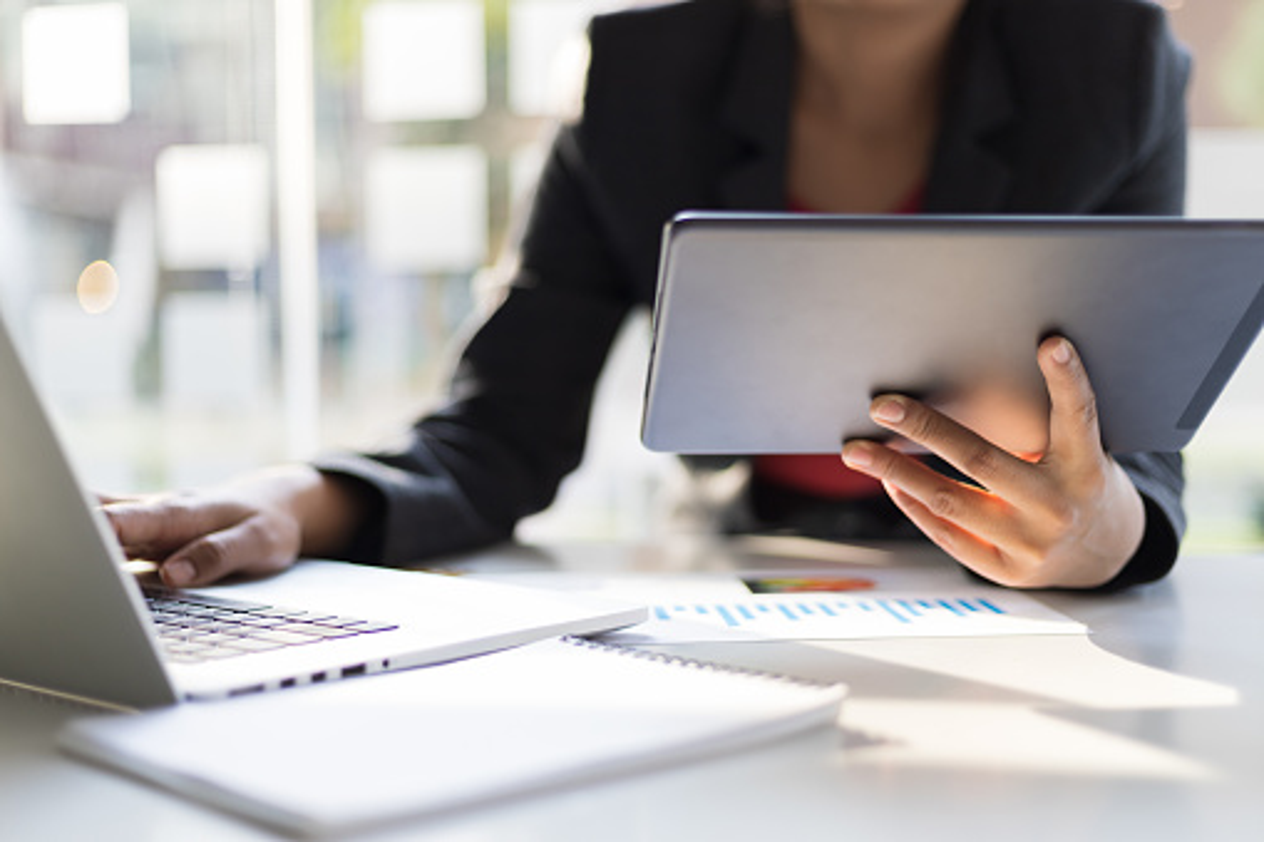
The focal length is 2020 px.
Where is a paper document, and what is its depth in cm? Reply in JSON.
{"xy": [805, 607], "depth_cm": 86.9}
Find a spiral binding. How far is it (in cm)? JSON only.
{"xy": [699, 664], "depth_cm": 69.5}
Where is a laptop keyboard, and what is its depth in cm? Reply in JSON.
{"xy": [242, 627], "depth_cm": 74.6}
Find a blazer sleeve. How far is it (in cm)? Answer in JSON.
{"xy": [505, 388], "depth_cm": 115.5}
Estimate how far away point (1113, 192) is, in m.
1.13
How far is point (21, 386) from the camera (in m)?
0.61
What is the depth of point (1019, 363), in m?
0.82
